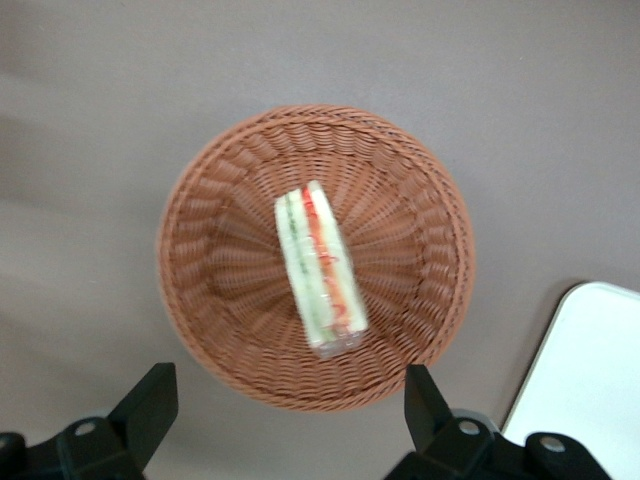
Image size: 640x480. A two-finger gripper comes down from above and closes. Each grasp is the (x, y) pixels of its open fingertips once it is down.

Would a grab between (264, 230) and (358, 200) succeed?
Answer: No

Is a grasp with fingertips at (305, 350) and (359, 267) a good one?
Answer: No

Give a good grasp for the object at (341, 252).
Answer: [[281, 318], [383, 301]]

